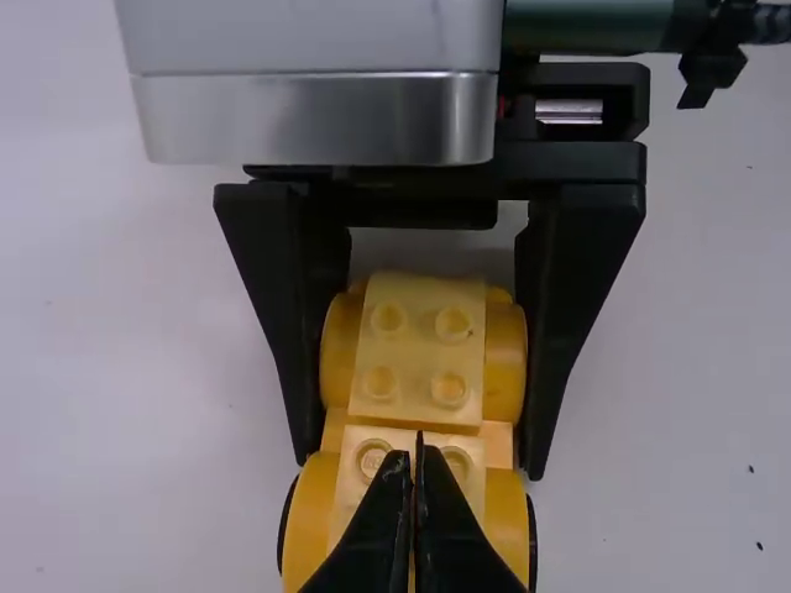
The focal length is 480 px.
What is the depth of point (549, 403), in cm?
12.2
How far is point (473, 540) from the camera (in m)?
0.060
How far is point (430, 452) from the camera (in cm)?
8.8
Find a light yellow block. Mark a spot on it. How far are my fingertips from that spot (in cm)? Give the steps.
Where the fingertips would meet: at (408, 476), depth ≈ 9.5 cm
Light yellow block: at (418, 365), depth ≈ 12.0 cm
Ahead = object depth - fingertip depth = 12.0 - 9.5 = 2.5 cm
Right of the fingertips ≈ 0.3 cm
Down from the fingertips ≈ -1.9 cm
Total distance = √(ahead² + right² + down²) = √(2.5² + 0.3² + (-1.9)²) = 3.2 cm
